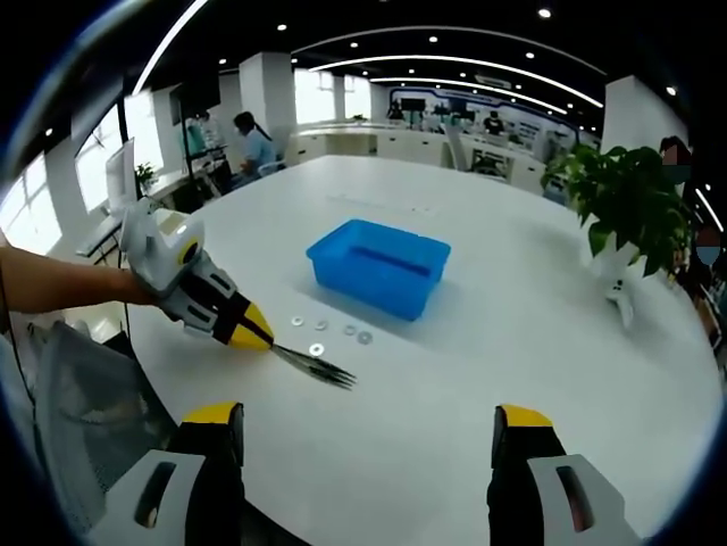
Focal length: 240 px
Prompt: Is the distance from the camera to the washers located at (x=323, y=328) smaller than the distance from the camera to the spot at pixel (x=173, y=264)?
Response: No.

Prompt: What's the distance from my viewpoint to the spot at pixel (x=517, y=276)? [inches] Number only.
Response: 14.1

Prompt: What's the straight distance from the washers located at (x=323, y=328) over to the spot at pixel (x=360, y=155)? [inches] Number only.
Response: 142.0

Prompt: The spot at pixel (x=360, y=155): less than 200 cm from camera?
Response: No.

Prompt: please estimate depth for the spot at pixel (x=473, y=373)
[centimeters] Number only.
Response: 23.5

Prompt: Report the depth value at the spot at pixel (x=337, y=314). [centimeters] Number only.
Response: 30.4

